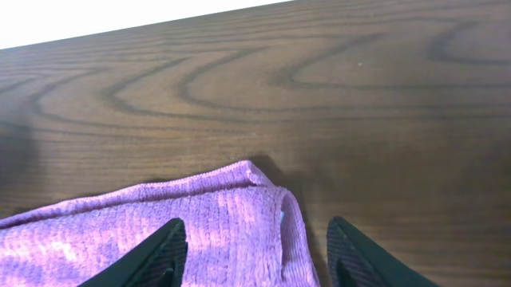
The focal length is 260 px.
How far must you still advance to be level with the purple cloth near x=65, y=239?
About 7.9 cm.
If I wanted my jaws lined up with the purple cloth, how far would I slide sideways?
Left: 14.9 cm.
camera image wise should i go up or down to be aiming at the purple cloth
Down.
